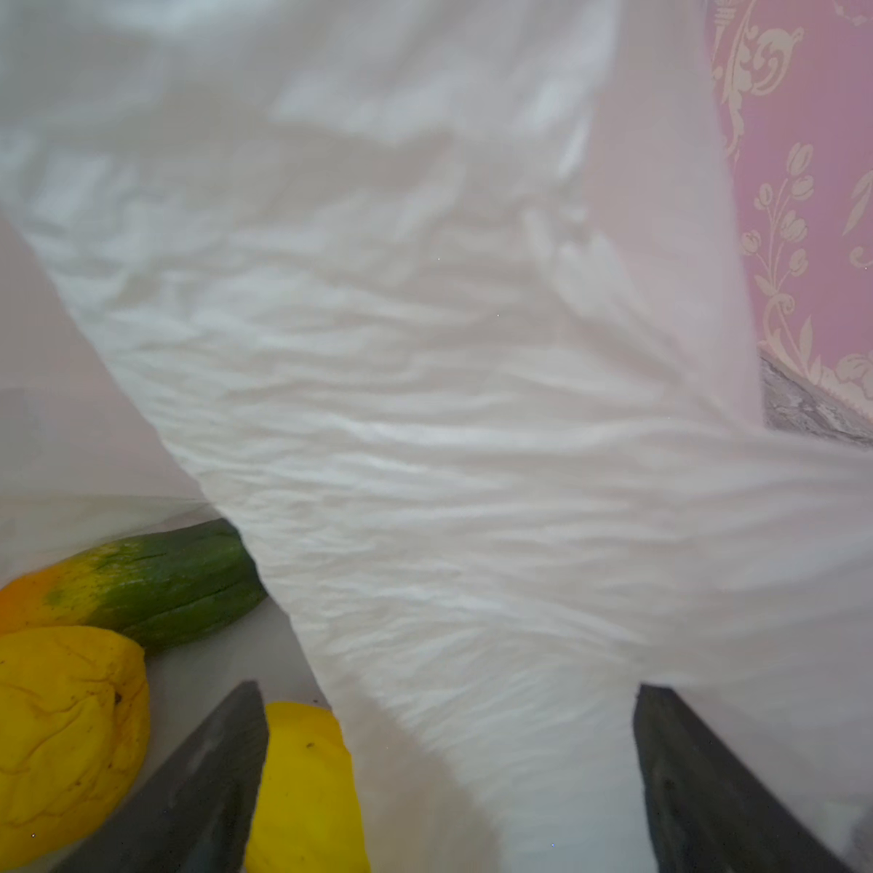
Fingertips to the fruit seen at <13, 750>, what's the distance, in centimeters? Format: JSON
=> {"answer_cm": 15.1}
